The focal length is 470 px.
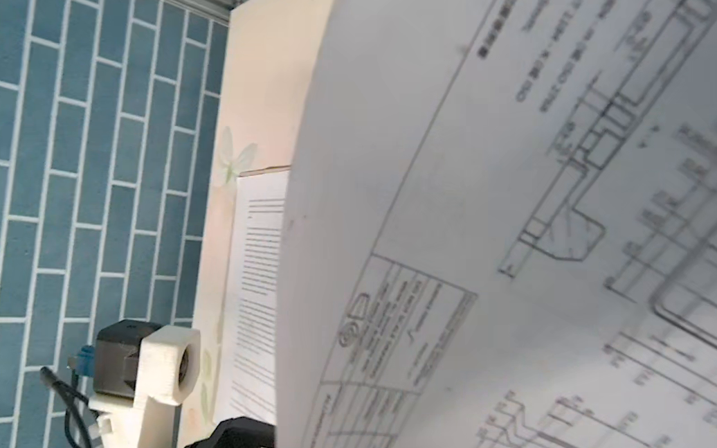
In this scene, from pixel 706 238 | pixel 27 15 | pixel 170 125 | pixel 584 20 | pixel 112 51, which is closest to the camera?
pixel 584 20

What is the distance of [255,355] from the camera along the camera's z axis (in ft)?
1.729

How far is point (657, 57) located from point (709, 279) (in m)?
0.057

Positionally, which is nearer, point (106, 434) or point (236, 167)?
point (106, 434)

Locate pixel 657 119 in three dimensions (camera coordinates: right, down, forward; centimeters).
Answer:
(6.6, -2.2, 12.1)

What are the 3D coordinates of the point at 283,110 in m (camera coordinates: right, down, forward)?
(-0.090, -0.123, 0.537)

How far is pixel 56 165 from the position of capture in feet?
1.847

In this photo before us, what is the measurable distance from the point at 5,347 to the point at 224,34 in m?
0.534

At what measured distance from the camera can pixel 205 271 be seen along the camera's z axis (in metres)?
0.643

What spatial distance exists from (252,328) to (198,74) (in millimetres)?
391

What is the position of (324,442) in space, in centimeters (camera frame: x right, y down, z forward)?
(-0.9, 4.8, 11.0)

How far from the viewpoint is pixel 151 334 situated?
0.752 feet

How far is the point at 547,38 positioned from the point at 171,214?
66.3 cm

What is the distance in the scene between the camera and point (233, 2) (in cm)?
68.8

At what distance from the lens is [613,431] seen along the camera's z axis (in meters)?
0.145

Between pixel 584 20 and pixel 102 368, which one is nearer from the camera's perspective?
pixel 584 20

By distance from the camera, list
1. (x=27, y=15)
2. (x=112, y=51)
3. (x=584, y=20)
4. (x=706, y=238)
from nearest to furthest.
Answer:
(x=584, y=20) → (x=706, y=238) → (x=27, y=15) → (x=112, y=51)

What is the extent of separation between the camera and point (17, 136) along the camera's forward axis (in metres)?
0.528

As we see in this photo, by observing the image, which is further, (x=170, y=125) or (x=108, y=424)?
(x=170, y=125)

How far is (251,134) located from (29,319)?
0.377m

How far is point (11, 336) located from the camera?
53.8 centimetres

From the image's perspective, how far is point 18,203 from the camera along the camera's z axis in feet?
1.749

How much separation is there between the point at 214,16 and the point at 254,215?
1.098 feet
